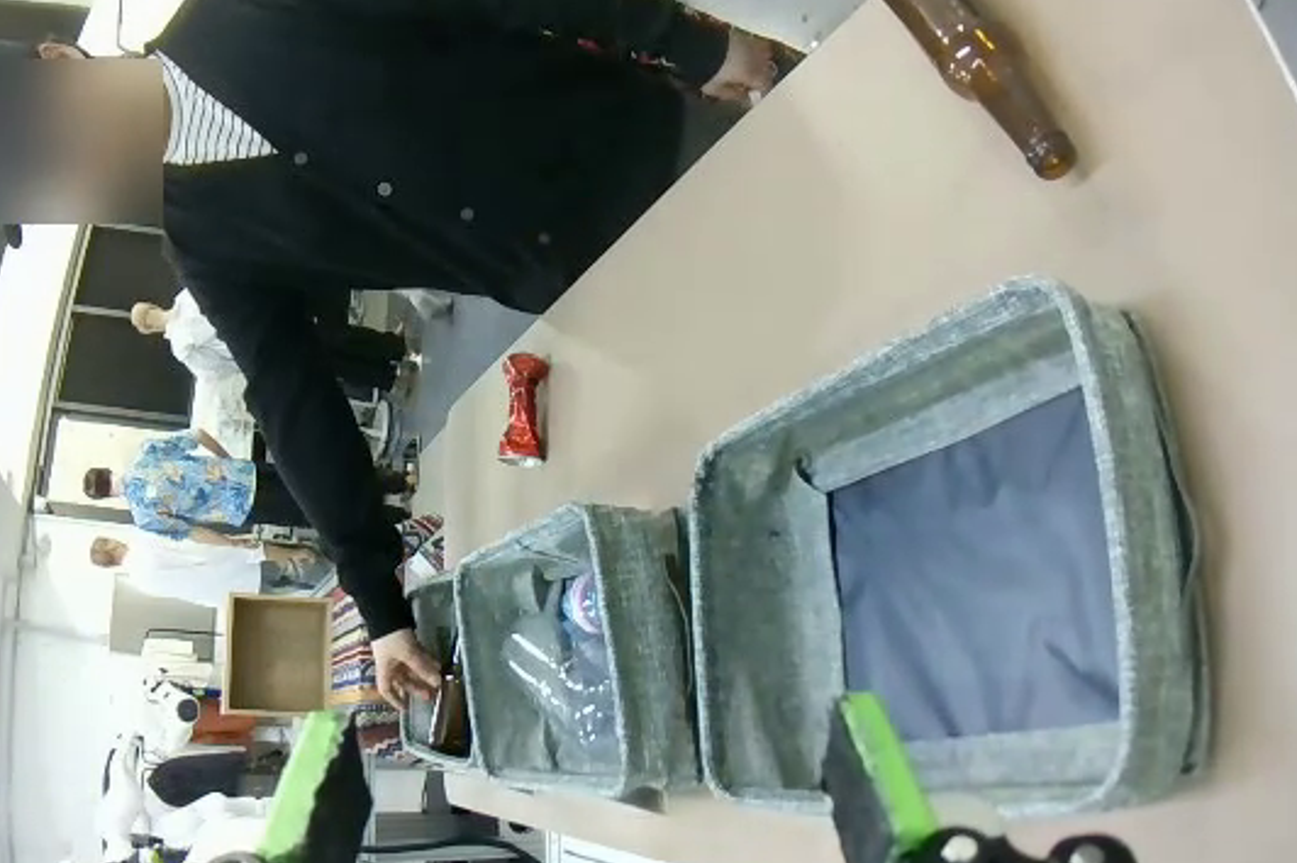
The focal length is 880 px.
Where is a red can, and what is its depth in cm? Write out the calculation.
Location: (520, 449)
Edges: (521, 464), (524, 354)
Span in pixels = √((524 − 521)² + (464 − 354)²) = 110 px
Actual span ≈ 12.6 cm
Depth = focal length × actual span ÷ span in pixels = 880 × 12.6 ÷ 110 = 100.8 cm
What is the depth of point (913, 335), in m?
0.390
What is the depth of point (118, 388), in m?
5.542
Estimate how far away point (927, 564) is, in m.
0.465
